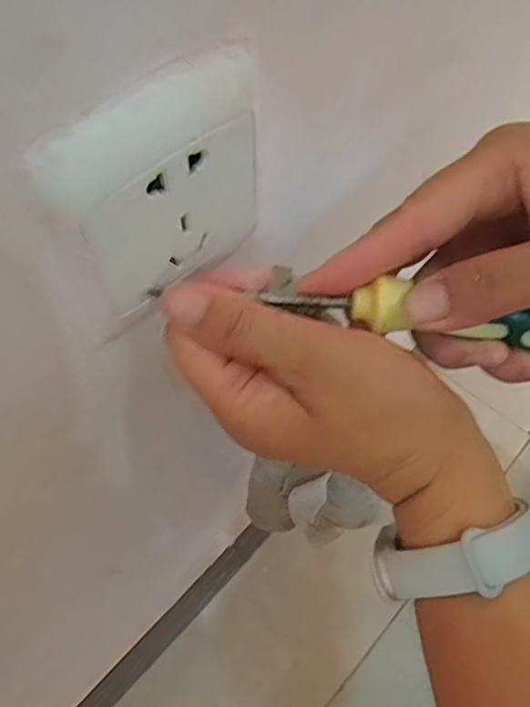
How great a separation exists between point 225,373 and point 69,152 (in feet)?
0.281

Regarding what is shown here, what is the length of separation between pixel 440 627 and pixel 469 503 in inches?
1.70

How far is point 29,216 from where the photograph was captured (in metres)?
0.154

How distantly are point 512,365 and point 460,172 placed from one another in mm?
71

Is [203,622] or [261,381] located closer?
[261,381]

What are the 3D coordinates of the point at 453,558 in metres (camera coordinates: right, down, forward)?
(0.061, 0.066, 0.181)

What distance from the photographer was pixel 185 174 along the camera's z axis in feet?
0.600

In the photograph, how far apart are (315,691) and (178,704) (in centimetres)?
13.5

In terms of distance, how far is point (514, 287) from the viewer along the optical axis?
0.170 metres

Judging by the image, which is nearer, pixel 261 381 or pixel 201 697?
pixel 261 381

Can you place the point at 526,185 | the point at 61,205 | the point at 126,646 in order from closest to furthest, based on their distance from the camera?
the point at 61,205, the point at 526,185, the point at 126,646

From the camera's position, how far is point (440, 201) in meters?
0.186

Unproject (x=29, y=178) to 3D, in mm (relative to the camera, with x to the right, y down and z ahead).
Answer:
(-62, -46, 148)

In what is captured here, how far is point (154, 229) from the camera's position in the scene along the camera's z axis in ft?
0.618

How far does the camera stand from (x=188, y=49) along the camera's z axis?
164mm

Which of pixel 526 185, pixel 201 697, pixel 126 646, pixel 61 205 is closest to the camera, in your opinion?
pixel 61 205

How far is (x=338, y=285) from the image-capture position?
0.198 metres

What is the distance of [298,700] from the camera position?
55.3 centimetres

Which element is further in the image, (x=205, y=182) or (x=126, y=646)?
(x=126, y=646)

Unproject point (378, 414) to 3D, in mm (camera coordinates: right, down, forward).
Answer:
(36, 19, 180)

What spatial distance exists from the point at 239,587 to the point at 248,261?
452 millimetres

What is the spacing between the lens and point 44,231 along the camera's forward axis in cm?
15.9

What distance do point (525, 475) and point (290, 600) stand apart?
0.303m
